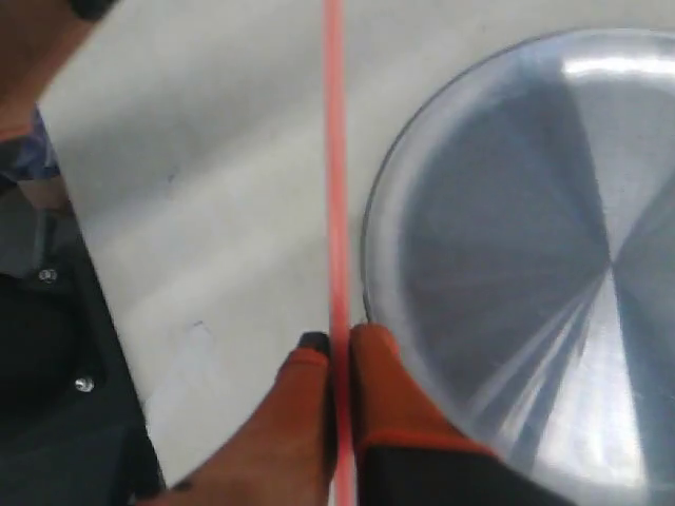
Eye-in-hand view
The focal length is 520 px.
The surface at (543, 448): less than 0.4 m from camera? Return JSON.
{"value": true}

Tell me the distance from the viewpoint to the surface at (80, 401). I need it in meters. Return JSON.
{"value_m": 0.304}

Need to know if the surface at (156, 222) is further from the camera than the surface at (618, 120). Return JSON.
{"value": true}

